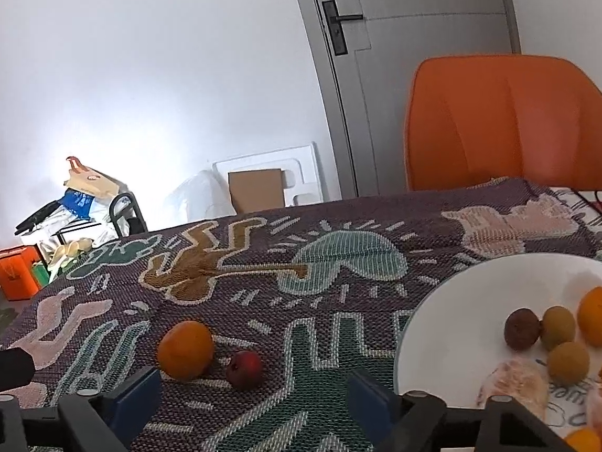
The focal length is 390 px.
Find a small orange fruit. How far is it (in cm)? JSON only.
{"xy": [185, 348], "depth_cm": 25.9}
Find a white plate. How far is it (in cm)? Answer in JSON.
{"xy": [453, 344], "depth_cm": 20.3}
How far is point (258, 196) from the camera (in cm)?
168.7
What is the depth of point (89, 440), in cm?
6.9
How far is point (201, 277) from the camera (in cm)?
38.6
